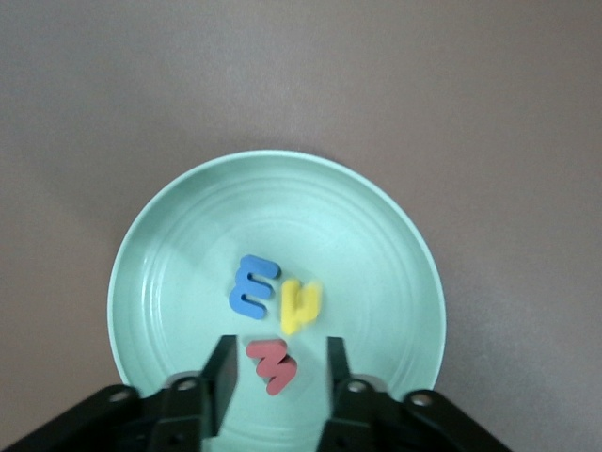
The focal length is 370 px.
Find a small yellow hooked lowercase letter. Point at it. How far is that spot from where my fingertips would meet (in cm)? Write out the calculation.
Where the fingertips would meet: at (281, 368), depth ≈ 16.4 cm
Small yellow hooked lowercase letter: at (299, 306), depth ≈ 22.7 cm
Forward = object depth − fingertip depth = 22.7 − 16.4 = 6.3 cm
Right of the fingertips ≈ 0.8 cm
Down from the fingertips ≈ -1.5 cm
Total distance = √(forward² + right² + down²) = √(6.3² + 0.8² + (-1.5)²) = 6.5 cm
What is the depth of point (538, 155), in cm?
21.7
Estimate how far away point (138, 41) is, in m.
0.231
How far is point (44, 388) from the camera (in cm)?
25.9
